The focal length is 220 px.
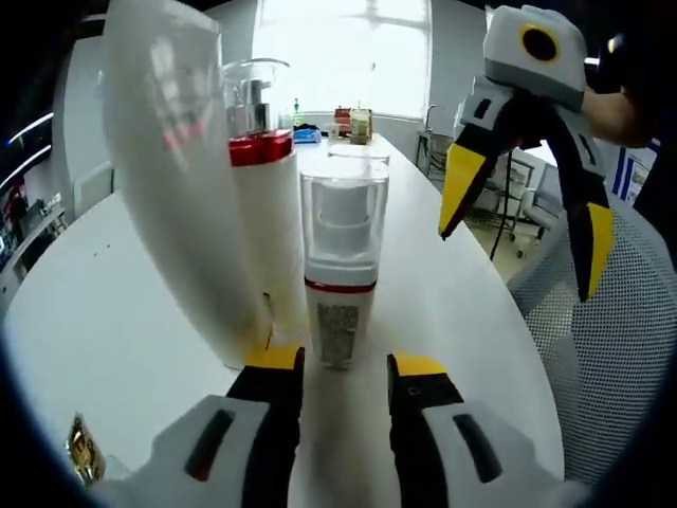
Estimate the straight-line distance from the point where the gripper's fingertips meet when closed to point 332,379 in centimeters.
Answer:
3.1

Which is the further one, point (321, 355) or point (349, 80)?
point (349, 80)

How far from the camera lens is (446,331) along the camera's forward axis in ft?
0.52

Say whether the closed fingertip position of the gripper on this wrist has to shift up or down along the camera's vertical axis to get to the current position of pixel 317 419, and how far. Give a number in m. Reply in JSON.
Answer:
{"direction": "down", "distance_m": 0.047}

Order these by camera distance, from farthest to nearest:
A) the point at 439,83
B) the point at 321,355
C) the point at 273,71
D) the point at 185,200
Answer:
the point at 439,83 → the point at 321,355 → the point at 273,71 → the point at 185,200

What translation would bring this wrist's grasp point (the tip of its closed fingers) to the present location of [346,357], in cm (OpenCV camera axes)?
(0.5, 0.6, -1.2)

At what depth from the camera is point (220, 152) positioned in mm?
64

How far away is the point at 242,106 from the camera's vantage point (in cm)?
7.3

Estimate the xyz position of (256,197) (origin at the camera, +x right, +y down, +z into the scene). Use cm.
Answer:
(-3.8, -2.5, 9.2)

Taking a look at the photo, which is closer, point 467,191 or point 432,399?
point 432,399

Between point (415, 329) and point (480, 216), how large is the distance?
2.66m

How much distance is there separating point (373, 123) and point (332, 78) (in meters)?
0.64

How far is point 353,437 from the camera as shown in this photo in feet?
0.31

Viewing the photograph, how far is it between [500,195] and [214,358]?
9.392 ft

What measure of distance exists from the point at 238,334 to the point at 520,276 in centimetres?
26.3

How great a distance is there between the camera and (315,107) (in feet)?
6.23

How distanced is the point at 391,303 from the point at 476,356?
86mm

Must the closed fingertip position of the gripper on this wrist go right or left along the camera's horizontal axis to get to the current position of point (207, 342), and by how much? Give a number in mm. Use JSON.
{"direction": "left", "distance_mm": 57}

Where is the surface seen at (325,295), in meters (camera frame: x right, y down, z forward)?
(-0.007, 0.016, 0.083)

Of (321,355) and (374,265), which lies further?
(321,355)

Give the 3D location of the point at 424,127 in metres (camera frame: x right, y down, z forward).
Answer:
(0.809, -1.244, 1.843)

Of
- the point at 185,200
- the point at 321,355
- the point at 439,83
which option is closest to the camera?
the point at 185,200

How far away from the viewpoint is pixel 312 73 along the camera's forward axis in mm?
1667

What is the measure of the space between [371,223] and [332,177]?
0.02 m

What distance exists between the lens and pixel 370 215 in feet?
0.23

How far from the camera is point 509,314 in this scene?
0.547 feet

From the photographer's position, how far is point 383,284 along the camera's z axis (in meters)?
0.20
